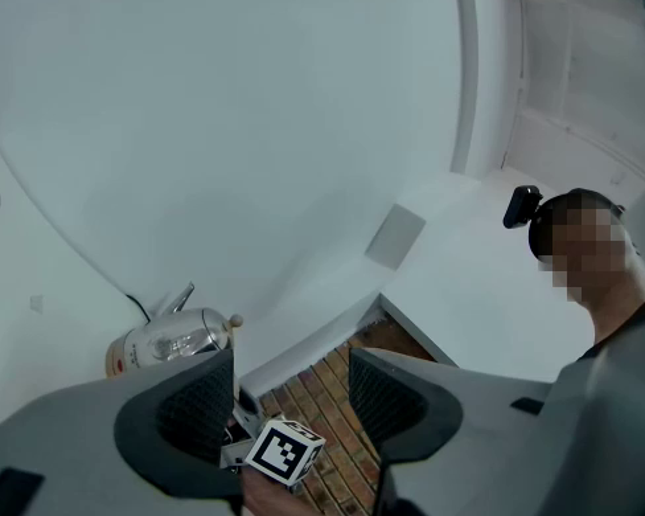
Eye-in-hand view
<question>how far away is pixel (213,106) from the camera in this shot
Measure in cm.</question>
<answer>26.2 centimeters</answer>
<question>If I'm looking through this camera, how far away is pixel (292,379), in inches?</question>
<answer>27.4 inches</answer>
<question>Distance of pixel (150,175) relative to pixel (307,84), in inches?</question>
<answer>14.2 inches</answer>
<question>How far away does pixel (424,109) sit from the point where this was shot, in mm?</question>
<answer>571 millimeters</answer>
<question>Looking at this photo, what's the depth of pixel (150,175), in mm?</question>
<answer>257 millimeters</answer>
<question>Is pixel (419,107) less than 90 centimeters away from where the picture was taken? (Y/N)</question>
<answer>Y</answer>
